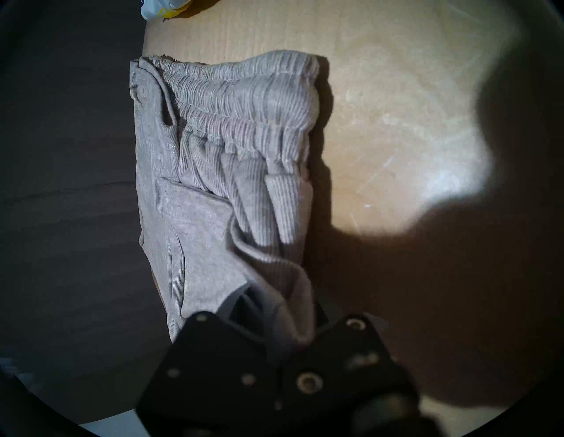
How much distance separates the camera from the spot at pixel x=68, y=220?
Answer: 0.795 meters
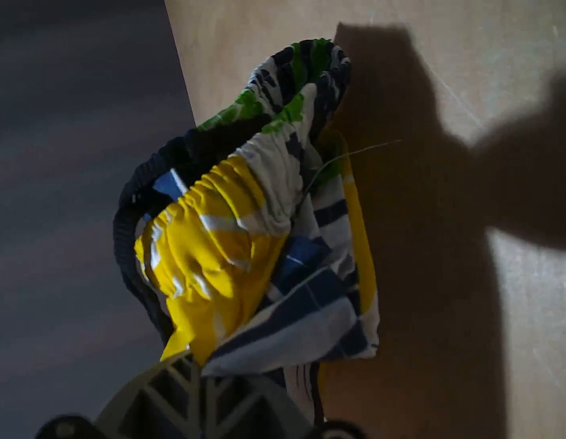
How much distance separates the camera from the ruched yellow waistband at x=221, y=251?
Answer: 0.099 meters
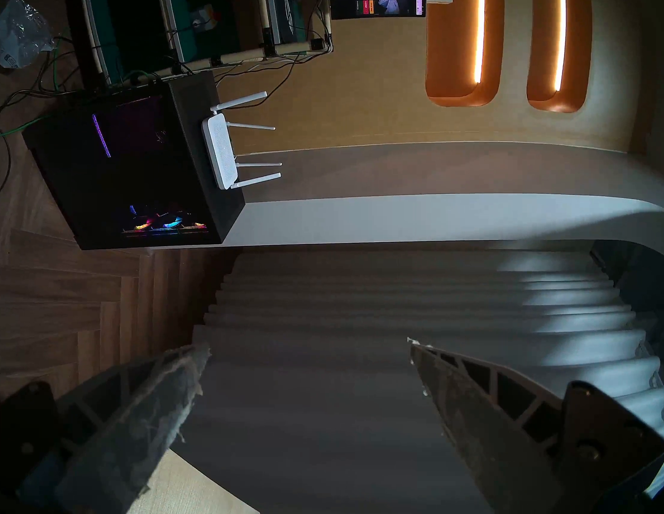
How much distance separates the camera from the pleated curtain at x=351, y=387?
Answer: 1.326 meters
